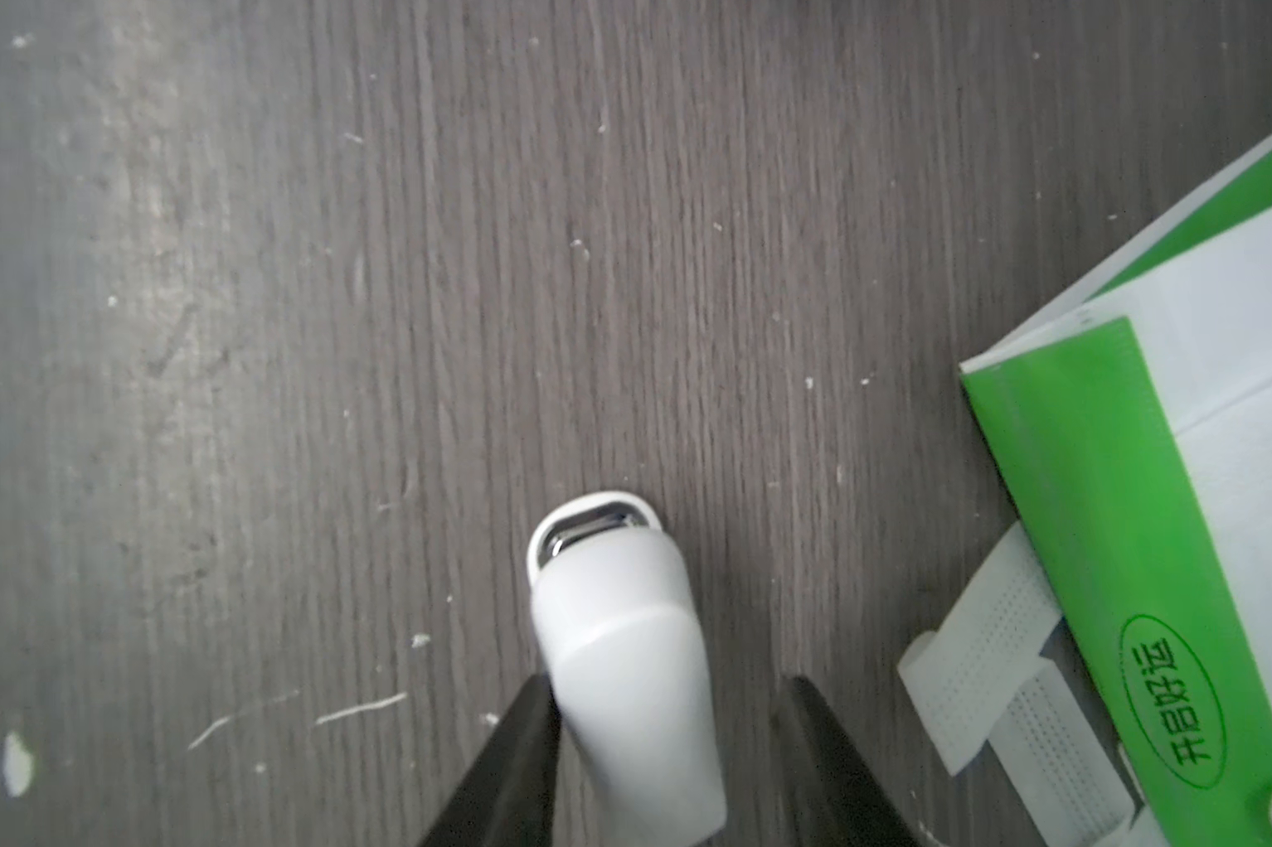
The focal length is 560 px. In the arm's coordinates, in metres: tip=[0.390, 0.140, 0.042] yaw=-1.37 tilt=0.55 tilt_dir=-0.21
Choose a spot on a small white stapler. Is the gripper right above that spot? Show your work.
Small white stapler: pixel (625, 659)
Where the gripper would land: (688, 702)
Error right in the image ≈ -0.013 m
Error up in the image ≈ 0.014 m
Image right, in the arm's axes = (cos(yaw), sin(yaw)) = (cos(-1.37), sin(-1.37)) = (0.199, -0.980)
Image up, in the arm's axes = (-sin(yaw), cos(yaw)) = (0.980, 0.199)
Move = error right × image right + error up × image up = -0.013 × (0.199, -0.980) + 0.014 × (0.980, 0.199) = (0.011, 0.016) m
Target = tip + move = (0.390, 0.140) + (0.011, 0.016) = (0.401, 0.156) m
Distance to move = √(0.011² + 0.016²) = 0.019 m
Lined up (within 0.02 m)? 0.019 < 0.02, so yes
